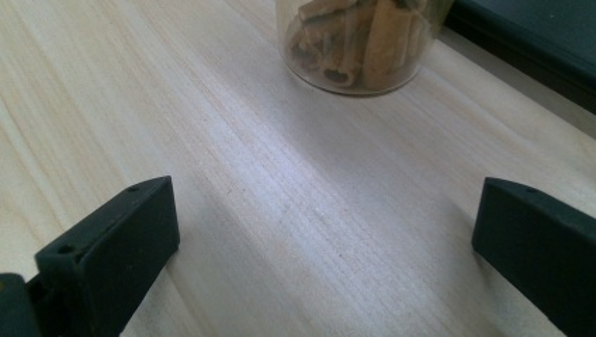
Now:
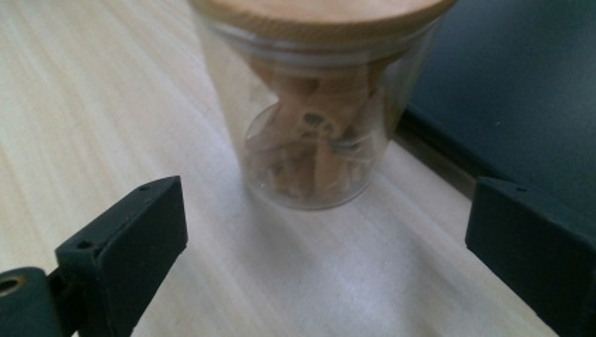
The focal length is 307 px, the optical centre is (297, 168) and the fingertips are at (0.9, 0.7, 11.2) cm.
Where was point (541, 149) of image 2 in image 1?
out of view
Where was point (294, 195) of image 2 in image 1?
[343, 76]
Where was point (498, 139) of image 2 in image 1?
[553, 31]
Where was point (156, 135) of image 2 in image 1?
[194, 32]
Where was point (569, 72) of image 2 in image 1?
out of view
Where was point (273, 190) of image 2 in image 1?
[321, 72]
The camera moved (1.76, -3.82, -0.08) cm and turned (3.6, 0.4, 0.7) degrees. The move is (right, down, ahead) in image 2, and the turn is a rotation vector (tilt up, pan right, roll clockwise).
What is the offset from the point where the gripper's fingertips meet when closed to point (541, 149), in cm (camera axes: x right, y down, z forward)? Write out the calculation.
In image 1: out of view, so can't triangulate
Estimated depth ≈ 13.0 cm
Right of the camera ≈ 10.5 cm
Down from the camera ≈ -0.8 cm
From the fingertips = (right, down, depth) − fingertips = (10.5, -0.8, 13.0) − (0.9, 0.7, 11.2) = (9.6, -1.5, 1.8) cm
Would closing now pinch that exact spot? no
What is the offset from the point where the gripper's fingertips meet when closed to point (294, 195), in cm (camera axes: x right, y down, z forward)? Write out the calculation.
In image 1: (343, 76)
Lens distortion: small
Without the rotation = (343, 76) rotated by (-3.6, -0.4, -0.7) degrees = (339, 96)
Shift in y = 96 − 195 = -99 px
Pixels from centre = 96 − 168 = -72 px
Depth = (focal length × move down − pixels from centre × move ahead) / shift = (307 × (-3.82) − (-72) × (-0.08)) / (-99) = (-1172.74 − 5.76) / (-99) = -1178.5 / (-99) = 11.9 cm
Right of the camera = (x − centre x) × depth / focal length = (294 − 297) × 11.9 / 307 = -0.1 cm
Down from the camera = (y − centre y) × depth / focal length = (195 − 168) × 11.9 / 307 = 1.0 cm
From the fingertips = (right, down, depth) − fingertips = (-0.1, 1.0, 11.9) − (0.9, 0.7, 11.2) = (-1.0, 0.3, 0.7) cm
Would closing now pinch that exact spot? maybe
